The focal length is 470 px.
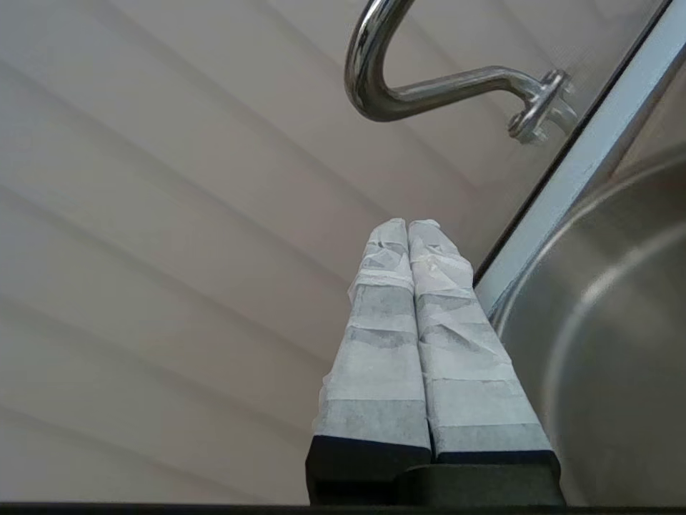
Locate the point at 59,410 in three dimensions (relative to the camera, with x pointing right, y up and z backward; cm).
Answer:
(-23.9, -13.0, -40.1)

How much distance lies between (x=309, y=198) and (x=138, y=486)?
31.0cm

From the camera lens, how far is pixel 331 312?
0.463m

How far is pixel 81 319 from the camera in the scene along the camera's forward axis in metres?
0.393

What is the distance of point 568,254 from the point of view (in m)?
0.354

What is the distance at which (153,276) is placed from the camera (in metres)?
0.404

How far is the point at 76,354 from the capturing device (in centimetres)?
39.7

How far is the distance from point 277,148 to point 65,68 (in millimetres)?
167

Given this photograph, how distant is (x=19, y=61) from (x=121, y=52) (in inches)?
2.70

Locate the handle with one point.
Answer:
(425, 92)

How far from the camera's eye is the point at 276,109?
1.350ft

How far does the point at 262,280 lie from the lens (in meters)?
0.434

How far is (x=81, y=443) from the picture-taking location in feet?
1.350

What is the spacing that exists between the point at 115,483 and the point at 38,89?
33.8 cm

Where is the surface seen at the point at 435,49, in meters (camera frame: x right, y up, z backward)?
(0.093, 0.207, -0.459)
